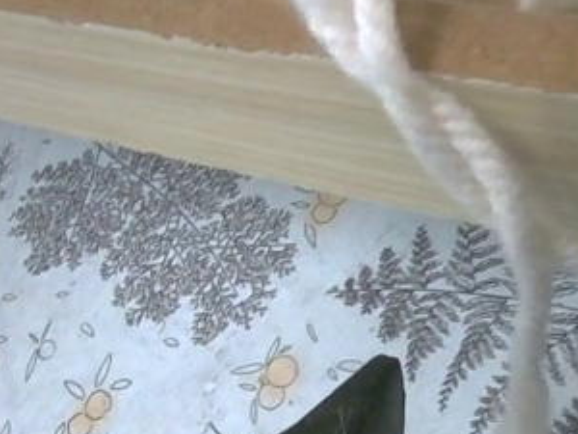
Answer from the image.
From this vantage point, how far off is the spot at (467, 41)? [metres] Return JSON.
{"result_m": 0.113}
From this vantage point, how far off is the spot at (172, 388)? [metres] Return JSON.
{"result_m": 0.260}
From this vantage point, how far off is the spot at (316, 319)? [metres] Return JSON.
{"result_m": 0.250}
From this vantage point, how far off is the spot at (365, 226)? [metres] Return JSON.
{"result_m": 0.259}
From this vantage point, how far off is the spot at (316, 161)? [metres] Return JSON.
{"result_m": 0.160}
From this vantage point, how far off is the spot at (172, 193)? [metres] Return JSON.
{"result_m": 0.302}
